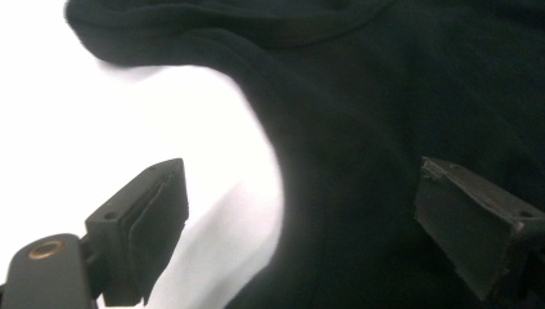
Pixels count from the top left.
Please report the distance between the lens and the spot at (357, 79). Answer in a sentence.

The depth of the spot at (357, 79) is 19.0 centimetres.

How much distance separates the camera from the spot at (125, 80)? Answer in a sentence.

The spot at (125, 80) lies at roughly 15.7 centimetres from the camera.

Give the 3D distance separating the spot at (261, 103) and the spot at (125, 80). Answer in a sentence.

The vector from the spot at (261, 103) to the spot at (125, 80) has a length of 7.9 centimetres.

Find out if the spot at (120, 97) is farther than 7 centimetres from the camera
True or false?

true

